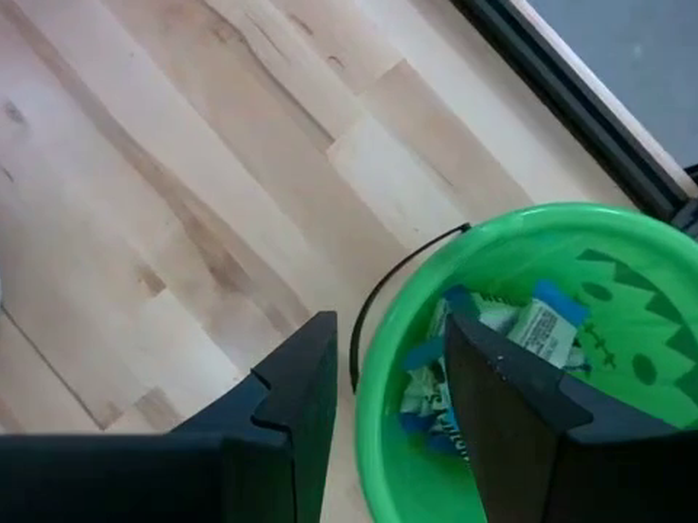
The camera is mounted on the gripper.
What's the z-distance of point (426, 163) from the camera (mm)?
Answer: 316 mm
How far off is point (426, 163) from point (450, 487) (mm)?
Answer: 197 mm
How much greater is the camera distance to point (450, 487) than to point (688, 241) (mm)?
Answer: 72 mm
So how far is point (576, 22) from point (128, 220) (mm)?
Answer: 1311 mm
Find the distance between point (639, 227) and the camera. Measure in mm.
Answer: 180 mm
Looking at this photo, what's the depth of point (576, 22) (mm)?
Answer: 1212 mm
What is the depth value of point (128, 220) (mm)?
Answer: 308 mm
